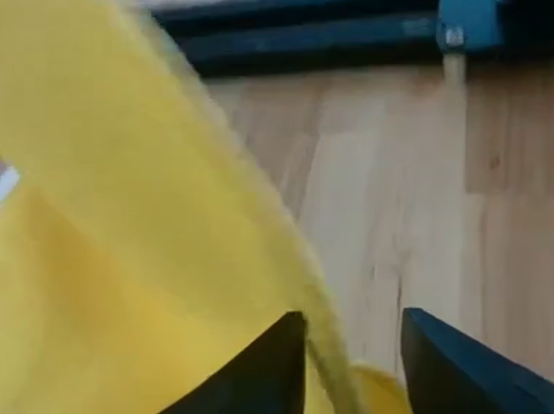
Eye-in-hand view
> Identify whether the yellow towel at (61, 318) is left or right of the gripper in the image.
left
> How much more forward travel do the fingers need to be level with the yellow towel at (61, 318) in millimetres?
~77mm
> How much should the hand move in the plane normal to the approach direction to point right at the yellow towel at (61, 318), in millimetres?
left by 113mm and down by 39mm
